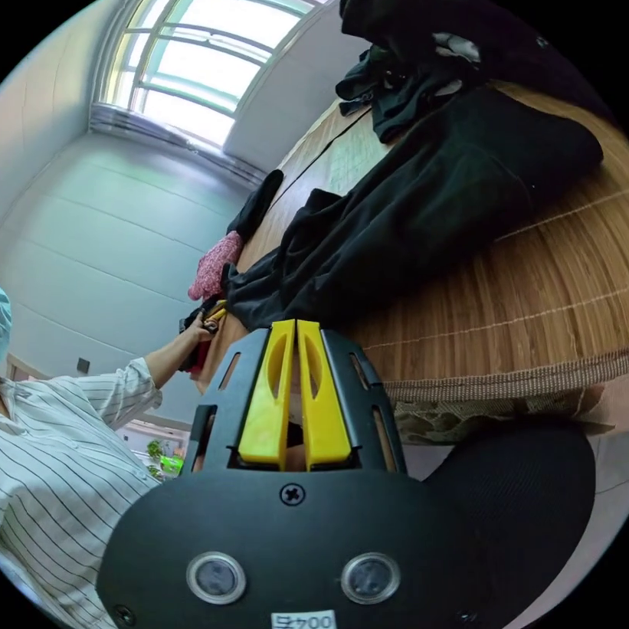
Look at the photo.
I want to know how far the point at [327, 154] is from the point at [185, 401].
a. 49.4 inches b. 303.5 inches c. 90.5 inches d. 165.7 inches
c
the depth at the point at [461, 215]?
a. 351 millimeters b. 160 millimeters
b
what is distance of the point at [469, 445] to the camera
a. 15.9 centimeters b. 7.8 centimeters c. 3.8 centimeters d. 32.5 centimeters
a
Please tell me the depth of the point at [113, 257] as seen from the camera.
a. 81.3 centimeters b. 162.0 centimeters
b
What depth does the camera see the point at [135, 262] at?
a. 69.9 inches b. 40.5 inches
a
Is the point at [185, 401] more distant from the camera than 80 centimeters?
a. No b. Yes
b
